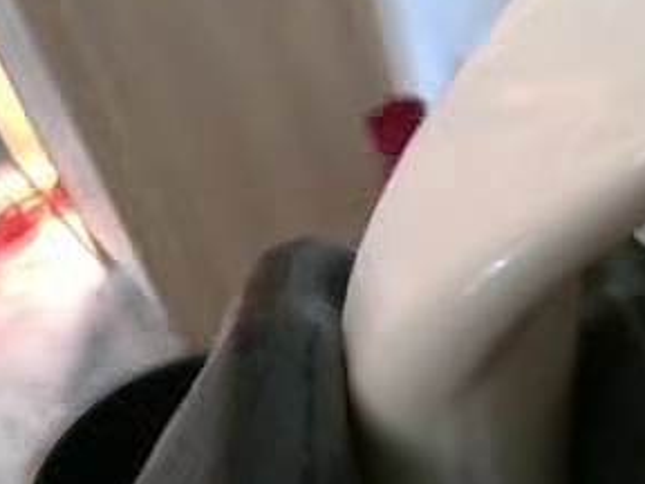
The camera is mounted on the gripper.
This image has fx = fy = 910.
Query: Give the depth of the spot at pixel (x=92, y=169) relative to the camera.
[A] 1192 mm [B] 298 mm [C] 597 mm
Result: [A] 1192 mm
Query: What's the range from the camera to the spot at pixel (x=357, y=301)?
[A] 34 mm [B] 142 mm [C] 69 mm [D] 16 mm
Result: [C] 69 mm
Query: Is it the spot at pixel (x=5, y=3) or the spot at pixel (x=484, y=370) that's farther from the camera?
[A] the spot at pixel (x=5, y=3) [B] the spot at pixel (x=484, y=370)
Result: [A] the spot at pixel (x=5, y=3)
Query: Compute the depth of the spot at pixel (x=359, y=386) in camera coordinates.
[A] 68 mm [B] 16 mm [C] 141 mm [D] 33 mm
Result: [A] 68 mm
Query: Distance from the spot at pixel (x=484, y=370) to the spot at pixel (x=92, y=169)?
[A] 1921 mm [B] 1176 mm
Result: [B] 1176 mm
